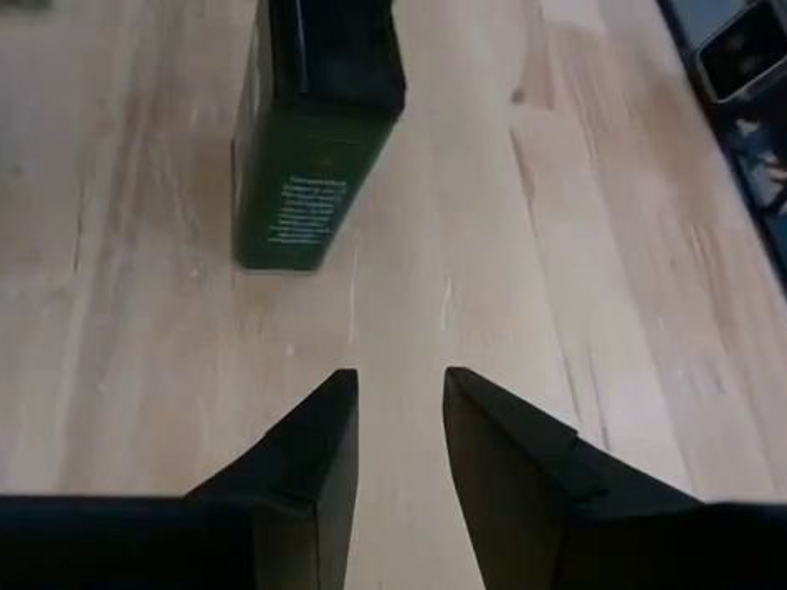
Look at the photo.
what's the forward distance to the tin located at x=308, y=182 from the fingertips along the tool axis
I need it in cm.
It's 5.4cm.
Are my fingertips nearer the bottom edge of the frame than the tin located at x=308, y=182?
Yes.
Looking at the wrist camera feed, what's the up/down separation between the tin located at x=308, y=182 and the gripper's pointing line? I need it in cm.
3.6cm up.
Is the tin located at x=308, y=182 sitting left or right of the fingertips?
My answer: left.
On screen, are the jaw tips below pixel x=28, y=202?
Yes.
